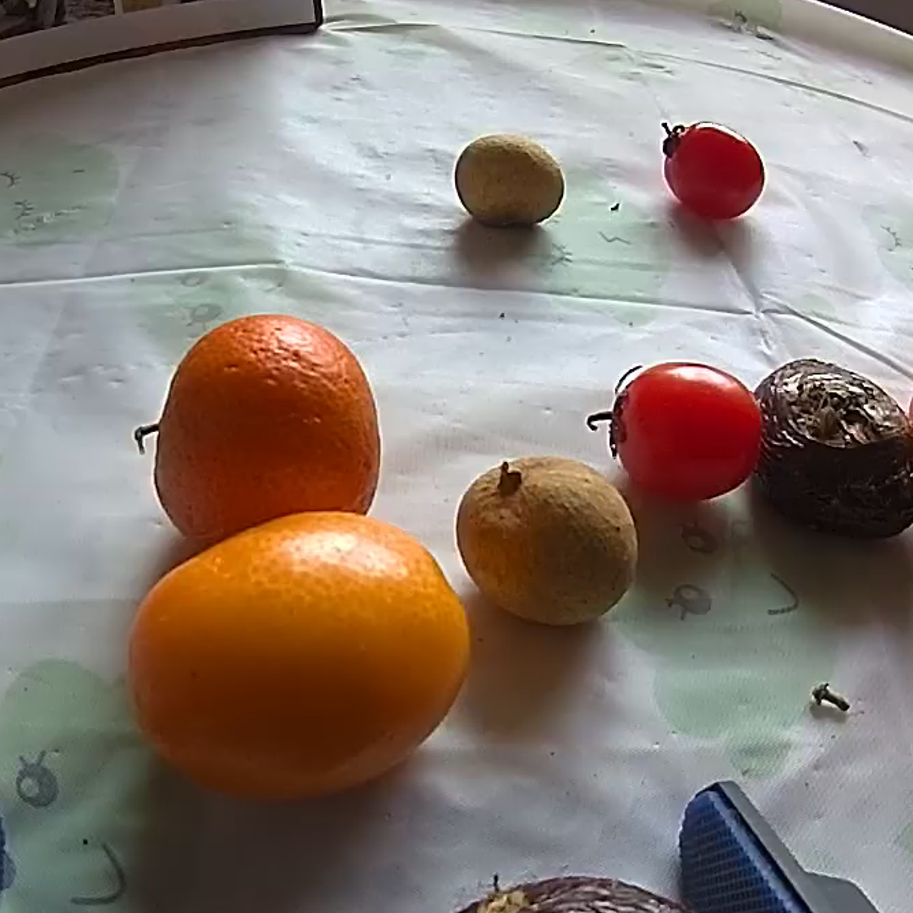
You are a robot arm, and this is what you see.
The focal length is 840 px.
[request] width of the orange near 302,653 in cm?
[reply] 4.1 centimeters
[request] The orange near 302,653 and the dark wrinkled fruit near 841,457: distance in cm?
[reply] 10.7 centimeters
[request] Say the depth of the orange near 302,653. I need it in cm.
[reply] 9.4 centimeters
